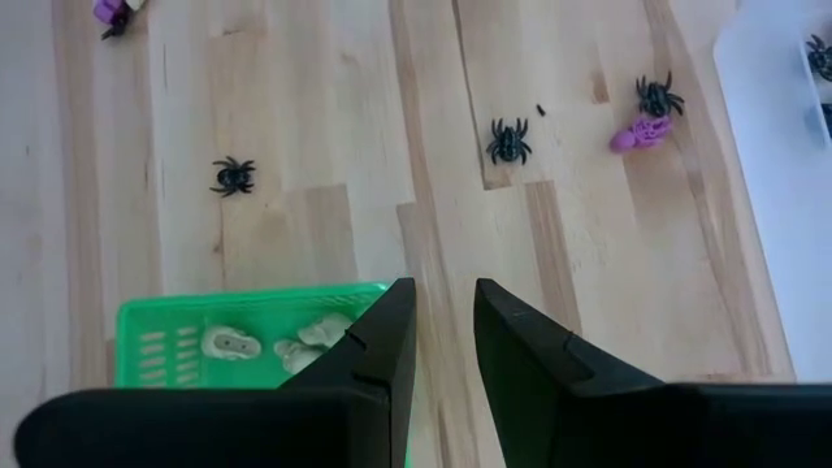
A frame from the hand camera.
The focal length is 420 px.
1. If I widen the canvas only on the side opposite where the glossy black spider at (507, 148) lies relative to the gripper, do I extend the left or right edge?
left
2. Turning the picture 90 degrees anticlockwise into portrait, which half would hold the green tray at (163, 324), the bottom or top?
bottom
